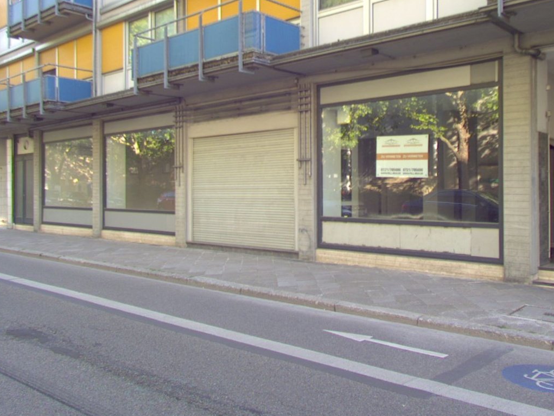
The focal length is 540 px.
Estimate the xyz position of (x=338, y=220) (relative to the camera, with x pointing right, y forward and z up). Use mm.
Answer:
(1162, 10113, -216)

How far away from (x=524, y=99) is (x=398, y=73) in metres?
2.22

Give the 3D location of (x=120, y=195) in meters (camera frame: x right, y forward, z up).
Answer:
(-4.67, 16.31, 0.37)

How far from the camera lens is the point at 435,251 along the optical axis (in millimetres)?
8807

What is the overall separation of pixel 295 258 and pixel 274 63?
3.72 m

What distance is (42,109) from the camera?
1502cm

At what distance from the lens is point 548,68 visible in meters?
8.12

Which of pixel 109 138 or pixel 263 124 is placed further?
pixel 109 138

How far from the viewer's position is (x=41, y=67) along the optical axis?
18415mm

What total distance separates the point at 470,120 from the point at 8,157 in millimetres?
17449

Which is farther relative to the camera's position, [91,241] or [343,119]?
[91,241]

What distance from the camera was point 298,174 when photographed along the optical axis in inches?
422

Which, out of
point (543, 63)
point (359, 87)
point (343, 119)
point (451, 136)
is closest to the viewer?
point (543, 63)

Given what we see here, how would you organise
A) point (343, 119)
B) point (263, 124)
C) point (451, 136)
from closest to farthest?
point (343, 119), point (263, 124), point (451, 136)

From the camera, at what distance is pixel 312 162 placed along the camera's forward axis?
409 inches

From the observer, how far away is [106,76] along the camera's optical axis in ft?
51.3

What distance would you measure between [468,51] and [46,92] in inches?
452

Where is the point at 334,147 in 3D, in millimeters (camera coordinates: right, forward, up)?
(1150, 10725, 1166)

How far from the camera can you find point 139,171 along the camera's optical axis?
21412 mm

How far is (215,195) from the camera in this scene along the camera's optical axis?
41.1 ft

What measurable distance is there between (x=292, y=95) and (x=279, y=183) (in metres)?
1.75

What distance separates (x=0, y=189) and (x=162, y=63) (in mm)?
13463

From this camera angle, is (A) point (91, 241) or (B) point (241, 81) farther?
(A) point (91, 241)
